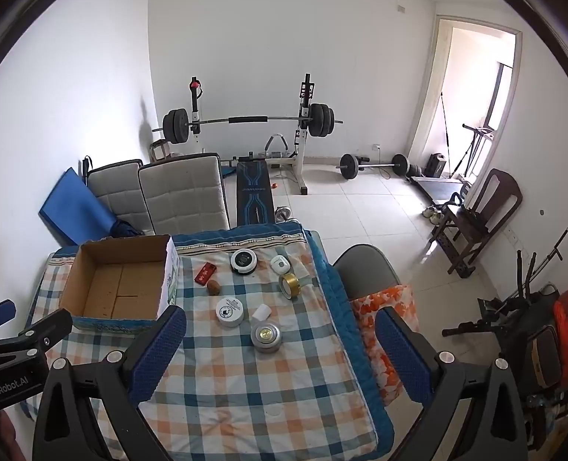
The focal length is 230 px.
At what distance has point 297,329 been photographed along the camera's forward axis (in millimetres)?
491

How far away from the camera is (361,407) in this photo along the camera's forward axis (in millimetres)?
353

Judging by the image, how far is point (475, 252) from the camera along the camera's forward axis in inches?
58.56

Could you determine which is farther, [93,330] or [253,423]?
[93,330]

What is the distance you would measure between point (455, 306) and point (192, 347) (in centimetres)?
177.0

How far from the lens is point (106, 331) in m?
0.411

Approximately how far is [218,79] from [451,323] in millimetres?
2749

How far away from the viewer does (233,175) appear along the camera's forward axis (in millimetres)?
2060

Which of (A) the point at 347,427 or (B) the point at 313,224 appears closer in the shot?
(A) the point at 347,427

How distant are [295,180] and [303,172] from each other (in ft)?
0.600

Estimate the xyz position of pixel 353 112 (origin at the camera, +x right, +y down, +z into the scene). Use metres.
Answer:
(0.738, -1.271, 2.118)

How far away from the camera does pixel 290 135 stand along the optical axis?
2.184 meters

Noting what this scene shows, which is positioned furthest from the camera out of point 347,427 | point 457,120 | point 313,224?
point 457,120

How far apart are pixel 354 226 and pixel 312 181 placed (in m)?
0.699

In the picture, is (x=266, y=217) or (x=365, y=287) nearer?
(x=365, y=287)

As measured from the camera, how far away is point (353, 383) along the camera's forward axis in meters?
0.394

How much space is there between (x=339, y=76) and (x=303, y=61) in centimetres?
39.6

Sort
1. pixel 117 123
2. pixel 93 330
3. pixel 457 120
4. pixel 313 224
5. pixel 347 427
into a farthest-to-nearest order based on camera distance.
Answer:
1. pixel 457 120
2. pixel 313 224
3. pixel 117 123
4. pixel 93 330
5. pixel 347 427

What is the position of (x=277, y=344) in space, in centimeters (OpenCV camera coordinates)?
(-1.3, 24.7, 44.8)

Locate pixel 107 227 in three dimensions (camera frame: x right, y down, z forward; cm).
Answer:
(-91.1, -3.2, 91.8)

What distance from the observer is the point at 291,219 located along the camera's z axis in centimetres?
182.5

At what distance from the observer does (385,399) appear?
367 mm

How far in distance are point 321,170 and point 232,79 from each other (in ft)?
4.431
